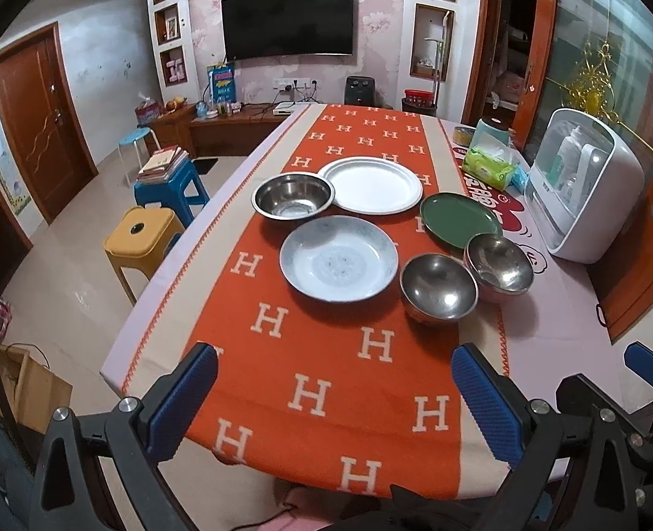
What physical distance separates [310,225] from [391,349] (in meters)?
0.24

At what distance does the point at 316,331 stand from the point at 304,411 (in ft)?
0.36

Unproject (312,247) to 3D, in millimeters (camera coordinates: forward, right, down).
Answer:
(457, -23, -29)

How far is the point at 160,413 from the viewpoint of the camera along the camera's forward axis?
0.06 metres

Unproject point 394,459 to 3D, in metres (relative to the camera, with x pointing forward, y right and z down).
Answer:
(0.254, 0.075, 0.217)

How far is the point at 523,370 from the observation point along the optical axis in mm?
311

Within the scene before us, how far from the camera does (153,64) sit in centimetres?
260.8

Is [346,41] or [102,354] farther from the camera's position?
[346,41]

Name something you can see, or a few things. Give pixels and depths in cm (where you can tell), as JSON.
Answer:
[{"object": "green wipes pack", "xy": [489, 169], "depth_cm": 59.6}, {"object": "white countertop appliance", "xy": [581, 194]}, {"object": "wide steel bowl", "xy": [293, 194], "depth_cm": 54.9}, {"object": "white plate", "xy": [373, 185], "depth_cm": 59.8}, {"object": "teal canister", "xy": [489, 130], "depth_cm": 62.1}, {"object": "pale blue patterned plate", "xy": [338, 257], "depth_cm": 44.8}]

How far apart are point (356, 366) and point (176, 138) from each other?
8.197ft

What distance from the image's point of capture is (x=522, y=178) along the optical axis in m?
0.59

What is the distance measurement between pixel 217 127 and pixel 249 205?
6.553ft

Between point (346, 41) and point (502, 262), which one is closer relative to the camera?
point (502, 262)

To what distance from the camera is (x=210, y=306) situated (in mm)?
395

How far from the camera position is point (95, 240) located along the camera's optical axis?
1646mm

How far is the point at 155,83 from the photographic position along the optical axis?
2.80 meters

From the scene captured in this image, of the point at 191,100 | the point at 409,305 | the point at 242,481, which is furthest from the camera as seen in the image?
the point at 191,100

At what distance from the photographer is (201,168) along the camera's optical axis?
2.15 metres
